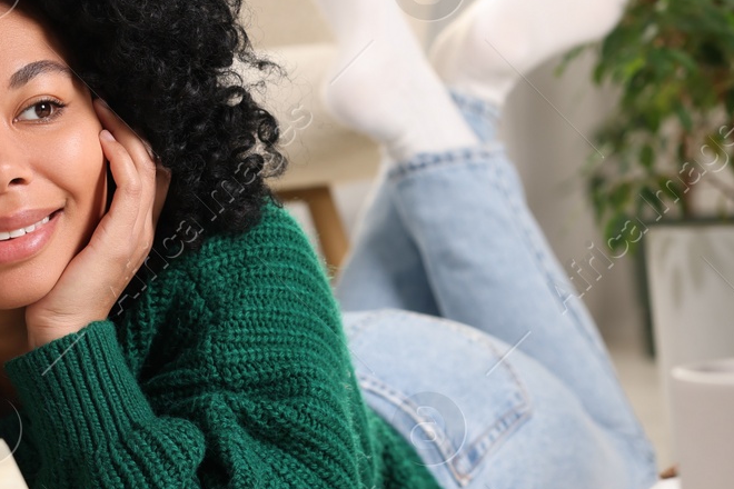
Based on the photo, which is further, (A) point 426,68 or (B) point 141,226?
(A) point 426,68

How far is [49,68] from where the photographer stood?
75 cm

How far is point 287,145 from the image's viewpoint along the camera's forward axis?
155 cm

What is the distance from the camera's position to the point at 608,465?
1.23 metres

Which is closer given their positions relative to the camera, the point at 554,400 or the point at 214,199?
the point at 214,199

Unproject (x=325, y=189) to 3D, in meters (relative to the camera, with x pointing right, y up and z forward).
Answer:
(-0.05, 0.06, 1.68)

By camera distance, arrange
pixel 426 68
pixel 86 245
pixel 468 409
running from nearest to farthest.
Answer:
pixel 86 245 → pixel 468 409 → pixel 426 68

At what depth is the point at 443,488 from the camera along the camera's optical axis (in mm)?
1035

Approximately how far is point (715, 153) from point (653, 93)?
0.33 ft

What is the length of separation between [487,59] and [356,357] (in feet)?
1.32

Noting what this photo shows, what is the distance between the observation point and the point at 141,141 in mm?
800

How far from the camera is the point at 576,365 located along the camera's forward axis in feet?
4.25

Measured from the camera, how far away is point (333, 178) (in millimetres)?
1667

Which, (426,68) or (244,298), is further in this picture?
(426,68)

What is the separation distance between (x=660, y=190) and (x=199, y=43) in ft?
3.18

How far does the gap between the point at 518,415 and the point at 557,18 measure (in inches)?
18.7

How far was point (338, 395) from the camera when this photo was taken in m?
0.80

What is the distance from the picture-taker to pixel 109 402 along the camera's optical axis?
0.71 metres

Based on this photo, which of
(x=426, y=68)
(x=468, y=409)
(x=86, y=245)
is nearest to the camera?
(x=86, y=245)

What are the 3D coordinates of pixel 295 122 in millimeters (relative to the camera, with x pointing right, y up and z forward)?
(-71, 121, 1439)

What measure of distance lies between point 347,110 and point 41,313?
22.6 inches

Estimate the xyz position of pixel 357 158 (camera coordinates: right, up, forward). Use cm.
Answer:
(-1, 10, 162)

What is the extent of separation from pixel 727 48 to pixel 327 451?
3.20ft
